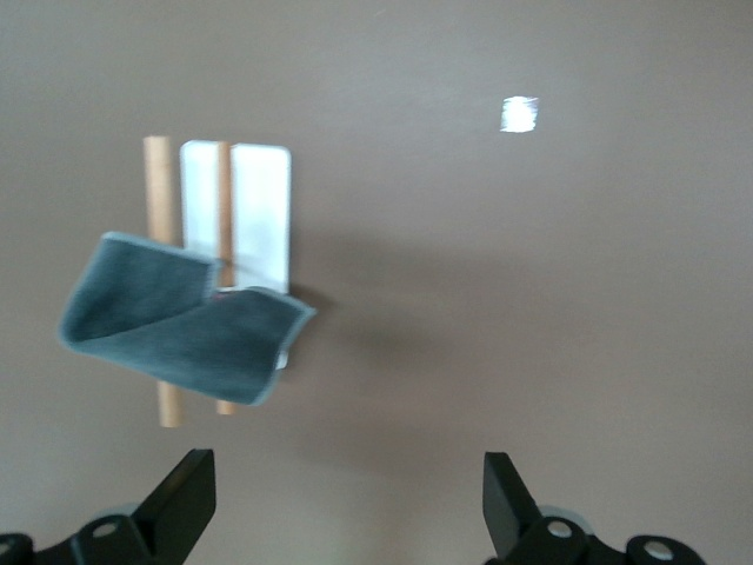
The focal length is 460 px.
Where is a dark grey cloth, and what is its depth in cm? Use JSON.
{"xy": [145, 311], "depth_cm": 34.3}
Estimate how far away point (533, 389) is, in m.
0.52
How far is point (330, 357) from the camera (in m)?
0.51
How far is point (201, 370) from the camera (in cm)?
36.1
